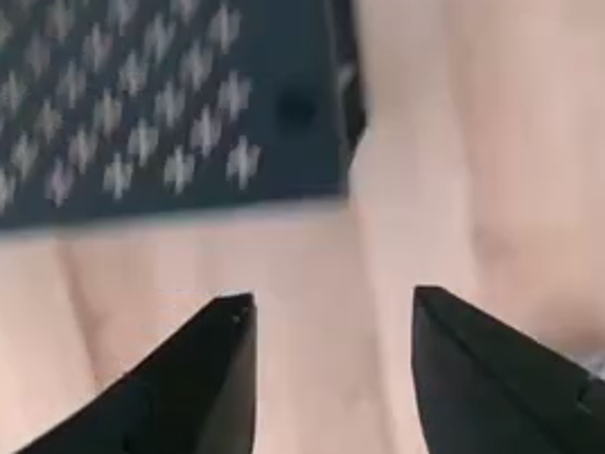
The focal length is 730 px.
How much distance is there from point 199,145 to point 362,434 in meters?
0.202

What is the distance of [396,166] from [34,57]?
0.167 m

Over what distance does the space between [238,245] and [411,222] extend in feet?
0.245

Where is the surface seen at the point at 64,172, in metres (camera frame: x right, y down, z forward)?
(-0.059, -0.013, 0.178)

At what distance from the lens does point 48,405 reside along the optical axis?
0.345 meters

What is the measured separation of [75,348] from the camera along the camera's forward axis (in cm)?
33.7

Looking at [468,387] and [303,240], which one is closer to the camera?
[468,387]

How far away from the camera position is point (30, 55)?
0.173 meters

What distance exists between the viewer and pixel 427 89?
0.965 feet

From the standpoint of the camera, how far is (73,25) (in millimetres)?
170

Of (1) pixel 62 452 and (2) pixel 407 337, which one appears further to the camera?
(2) pixel 407 337

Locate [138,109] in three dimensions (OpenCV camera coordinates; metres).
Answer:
(-0.040, -0.028, 0.174)

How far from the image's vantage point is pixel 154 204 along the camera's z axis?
17.8 centimetres

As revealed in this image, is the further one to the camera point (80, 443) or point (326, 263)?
point (326, 263)

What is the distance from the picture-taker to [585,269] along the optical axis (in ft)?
1.004

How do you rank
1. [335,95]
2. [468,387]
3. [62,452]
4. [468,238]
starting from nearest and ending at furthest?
1. [62,452]
2. [468,387]
3. [335,95]
4. [468,238]

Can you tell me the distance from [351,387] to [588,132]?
14.7 centimetres

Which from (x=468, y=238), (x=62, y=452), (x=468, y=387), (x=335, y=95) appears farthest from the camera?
(x=468, y=238)

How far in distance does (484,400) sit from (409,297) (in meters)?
0.237

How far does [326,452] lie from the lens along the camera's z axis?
13.29 inches

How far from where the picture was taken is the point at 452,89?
0.293 m

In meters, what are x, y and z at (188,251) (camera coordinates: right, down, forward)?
(-0.050, 0.011, 0.320)

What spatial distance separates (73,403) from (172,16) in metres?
0.234
